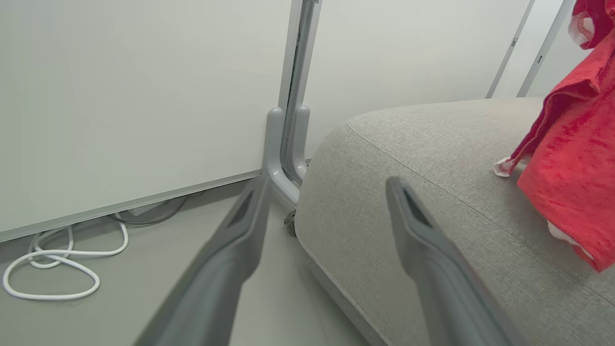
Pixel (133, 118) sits 53.4 cm from the camera.
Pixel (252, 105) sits 65.9 cm from the camera.
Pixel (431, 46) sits 89.3 cm from the camera.
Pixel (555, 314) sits 23.2 cm from the camera.
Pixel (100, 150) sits 53.1 cm from the camera.
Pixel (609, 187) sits 21.3 cm from the camera.
